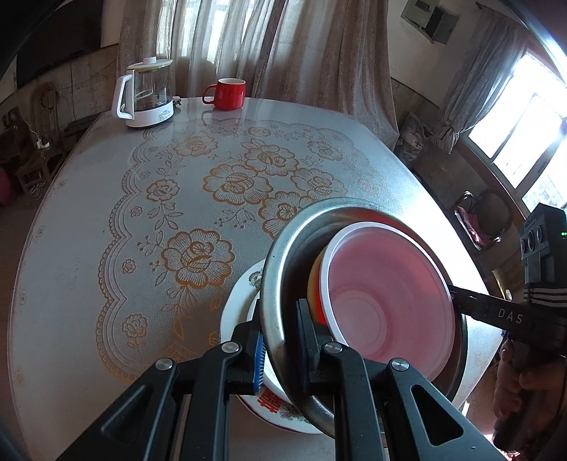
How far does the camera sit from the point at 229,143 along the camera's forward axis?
1.361 feet

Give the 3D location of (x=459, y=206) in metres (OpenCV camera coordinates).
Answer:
(1.649, -0.379, 1.499)

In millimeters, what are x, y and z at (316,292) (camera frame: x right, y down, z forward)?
(18, 23, 108)

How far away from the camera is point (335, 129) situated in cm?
60.6

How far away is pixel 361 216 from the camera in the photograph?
15.9cm

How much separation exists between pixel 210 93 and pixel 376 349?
179.2 centimetres

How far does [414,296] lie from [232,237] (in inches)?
8.87

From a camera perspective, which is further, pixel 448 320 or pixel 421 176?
pixel 421 176

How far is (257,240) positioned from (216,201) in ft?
0.301

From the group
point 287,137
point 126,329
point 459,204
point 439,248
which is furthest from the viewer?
point 459,204

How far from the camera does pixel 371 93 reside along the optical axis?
55.02 inches

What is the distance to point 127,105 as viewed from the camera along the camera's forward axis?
321 millimetres

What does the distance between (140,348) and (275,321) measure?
0.181 m

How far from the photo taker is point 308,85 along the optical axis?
135.5cm

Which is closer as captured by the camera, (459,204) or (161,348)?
(161,348)

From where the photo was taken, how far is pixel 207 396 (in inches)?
2.07

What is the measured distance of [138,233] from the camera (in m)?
0.250

